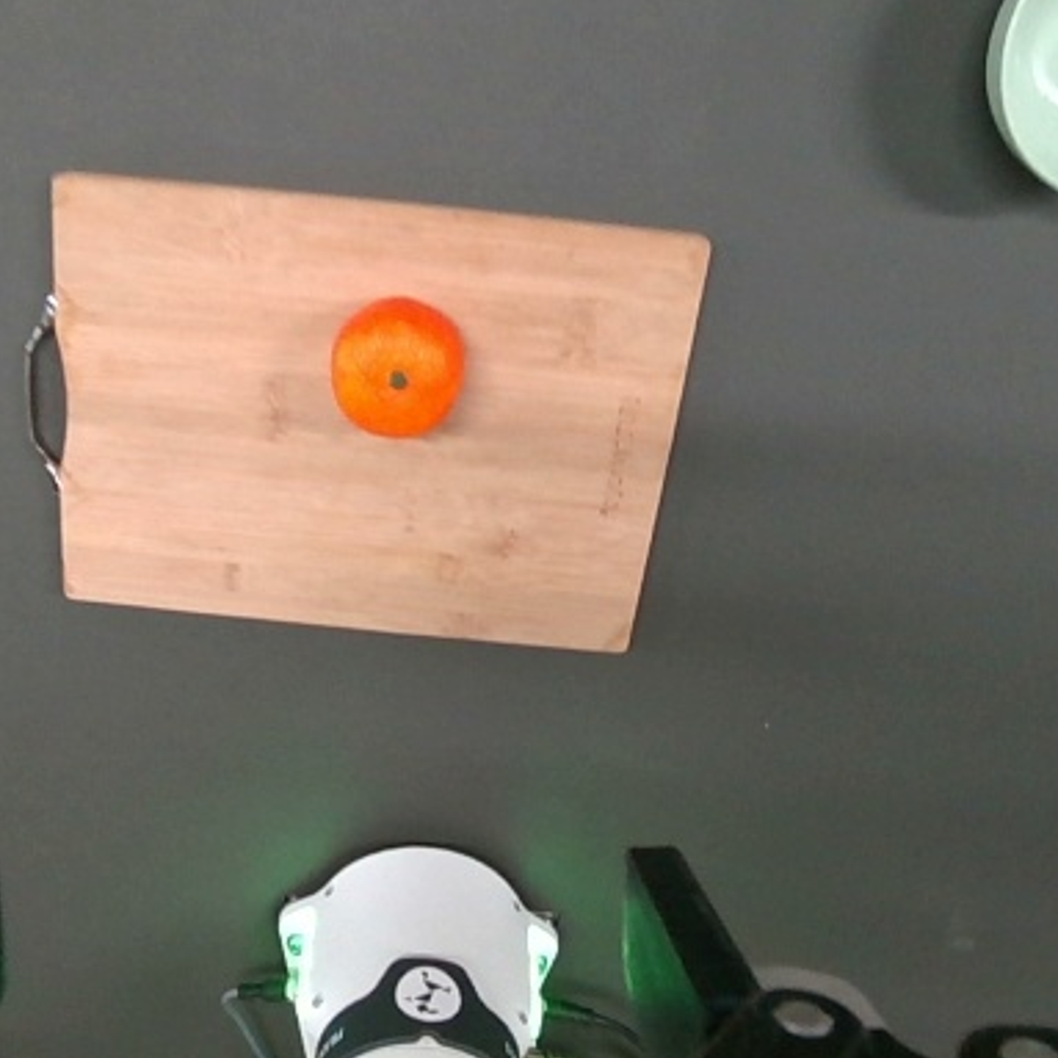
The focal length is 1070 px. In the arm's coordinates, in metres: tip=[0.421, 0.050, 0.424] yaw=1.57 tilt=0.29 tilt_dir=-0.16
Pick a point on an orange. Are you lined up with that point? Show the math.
Orange: at (401, 368)
Spot straight below the gripper: (396, 360)
Gap right in the image ≈ 0.003 m
Gap up in the image ≈ -0.004 m
Image right, in the arm's axes = (cos(yaw), sin(yaw)) = (cos(1.57), sin(1.57)) = (0.001, 1.000)
Image up, in the arm's axes = (-sin(yaw), cos(yaw)) = (-1.000, 0.001)
Move = gap right × image right + gap up × image up = 0.003 × (0.001, 1.000) + (-0.004) × (-1.000, 0.001) = (0.004, 0.003) m
Target = tip + move = (0.421, 0.050) + (0.004, 0.003) = (0.425, 0.053) m
Distance to move = √(0.004² + 0.003²) = 0.005 m
Lined up (within 0.02 m)? 0.005 < 0.02, so yes
